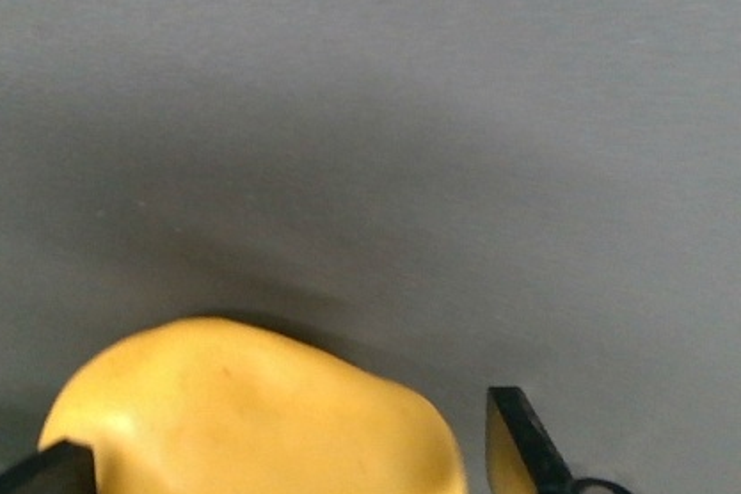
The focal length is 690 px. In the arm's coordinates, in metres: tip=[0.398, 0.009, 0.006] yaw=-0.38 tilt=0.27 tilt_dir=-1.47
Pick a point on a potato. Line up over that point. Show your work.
Potato: at (269, 459)
Where the gripper would land: (291, 435)
Error right in the picture: about -0.006 m
Error up in the picture: about 0.015 m, ignoring height (the point only appears below the landing spot because of the viewpoint)
Picture right, in the arm's axes = (cos(yaw), sin(yaw)) = (cos(-0.38), sin(-0.38)) = (0.929, -0.371)
Picture up, in the arm's axes = (-sin(yaw), cos(yaw)) = (0.371, 0.929)
Move = error right * picture right + error up * picture up = -0.006 * (0.929, -0.371) + 0.015 * (0.371, 0.929) = (0.000, 0.016) m
New position = tip + move = (0.398, 0.009) + (0.000, 0.016) = (0.398, 0.025) m
Length of the move = sqrt(0.000^2 + 0.016^2) = 0.016 m
Lined up already (within 0.02 m)? 0.016 < 0.02, so yes
